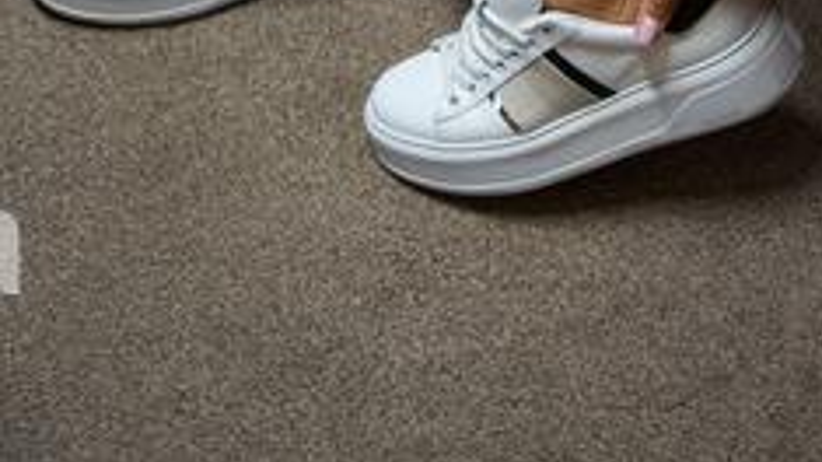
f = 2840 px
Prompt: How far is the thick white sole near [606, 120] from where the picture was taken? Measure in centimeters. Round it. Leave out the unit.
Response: 170

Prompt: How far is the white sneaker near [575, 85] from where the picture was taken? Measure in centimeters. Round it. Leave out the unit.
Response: 169

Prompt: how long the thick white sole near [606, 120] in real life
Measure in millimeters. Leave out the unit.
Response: 255

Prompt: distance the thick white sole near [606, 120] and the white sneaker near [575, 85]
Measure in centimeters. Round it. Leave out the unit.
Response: 3

